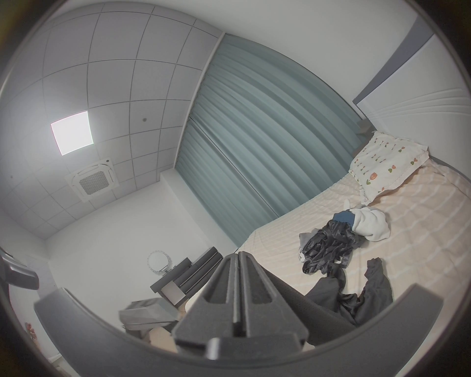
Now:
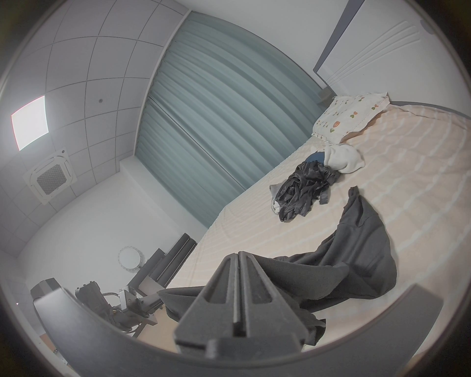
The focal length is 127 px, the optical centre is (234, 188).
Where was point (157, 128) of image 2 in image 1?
[196, 147]
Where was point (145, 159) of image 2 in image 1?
[184, 173]
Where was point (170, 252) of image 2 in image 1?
[196, 263]
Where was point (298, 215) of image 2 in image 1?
[319, 271]
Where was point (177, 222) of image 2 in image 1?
[207, 235]
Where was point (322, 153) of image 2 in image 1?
[353, 216]
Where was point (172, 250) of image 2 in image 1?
[198, 260]
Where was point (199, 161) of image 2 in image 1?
[235, 182]
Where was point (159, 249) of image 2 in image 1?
[187, 258]
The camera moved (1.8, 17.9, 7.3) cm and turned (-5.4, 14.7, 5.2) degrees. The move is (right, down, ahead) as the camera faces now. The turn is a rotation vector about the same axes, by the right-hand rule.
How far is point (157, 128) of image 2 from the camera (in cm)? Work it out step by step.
Same point in image 1: (196, 147)
Lens distortion: too large to triangulate
Estimated depth ≈ 209.6 cm
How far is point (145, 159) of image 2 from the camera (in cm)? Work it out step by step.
Same point in image 1: (184, 173)
Lens distortion: too large to triangulate
Estimated depth ≈ 270.2 cm
